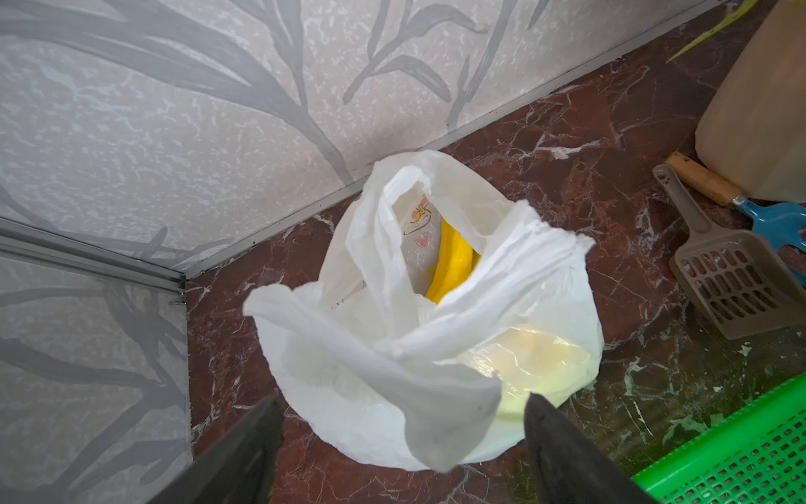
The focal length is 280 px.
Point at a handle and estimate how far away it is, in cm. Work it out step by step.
Position in the image: (701, 224)
Edges: (659, 165), (704, 233)
Span in the image = √((704 − 659)² + (233 − 165)²) = 82 px
Real span ≈ 9.3 cm
Distance from the camera = focal length × real span / span in the image = 280 × 9.3 / 82 = 31.8 cm
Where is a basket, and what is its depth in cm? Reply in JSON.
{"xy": [703, 466], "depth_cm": 21.2}
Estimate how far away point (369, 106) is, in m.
0.41
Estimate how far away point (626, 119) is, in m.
0.41
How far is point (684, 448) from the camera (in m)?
0.22
